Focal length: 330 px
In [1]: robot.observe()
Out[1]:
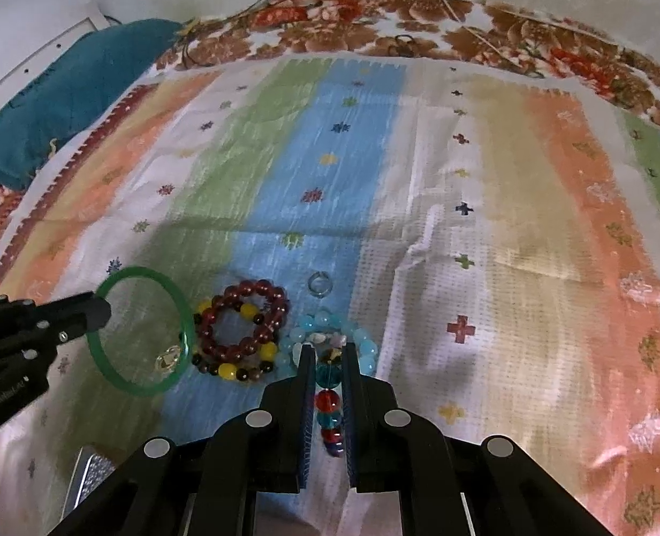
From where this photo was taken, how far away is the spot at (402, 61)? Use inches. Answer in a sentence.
The spot at (402, 61) sits about 18.6 inches away.

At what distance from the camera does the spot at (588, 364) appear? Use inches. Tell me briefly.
Around 7.2 inches.

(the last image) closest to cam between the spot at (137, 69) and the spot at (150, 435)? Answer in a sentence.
Pretty sure it's the spot at (150, 435).

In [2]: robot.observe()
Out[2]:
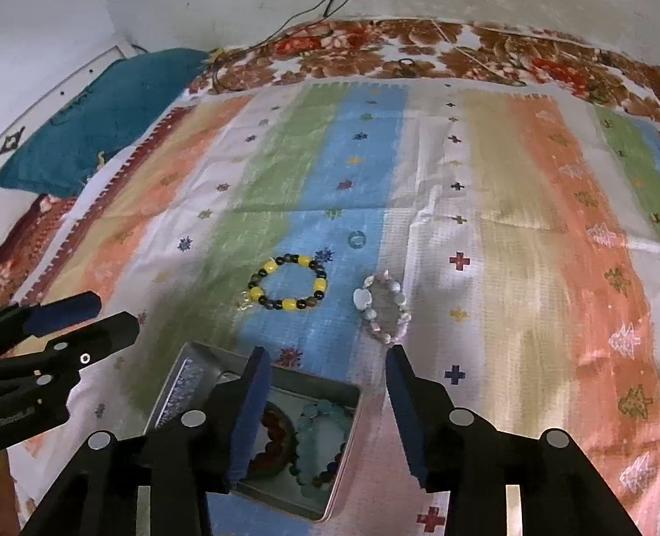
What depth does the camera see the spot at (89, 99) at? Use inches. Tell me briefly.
Somewhere near 25.5 inches.

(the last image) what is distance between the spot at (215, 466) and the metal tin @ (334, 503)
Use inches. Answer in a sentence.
It comes to 5.0 inches.

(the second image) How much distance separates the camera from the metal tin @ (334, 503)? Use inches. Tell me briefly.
Roughly 5.9 inches from the viewpoint.

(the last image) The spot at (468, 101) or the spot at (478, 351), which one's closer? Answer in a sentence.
I'd say the spot at (478, 351).

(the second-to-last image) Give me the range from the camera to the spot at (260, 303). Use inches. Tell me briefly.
About 10.0 inches.

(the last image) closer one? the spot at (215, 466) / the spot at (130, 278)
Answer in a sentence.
The spot at (215, 466) is closest.

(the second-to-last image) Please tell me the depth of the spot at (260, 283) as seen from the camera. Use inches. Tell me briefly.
Roughly 10.1 inches.

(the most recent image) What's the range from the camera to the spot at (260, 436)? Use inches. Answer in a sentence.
I'd estimate 9.4 inches.

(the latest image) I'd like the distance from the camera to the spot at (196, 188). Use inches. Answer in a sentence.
The depth is 18.7 inches.

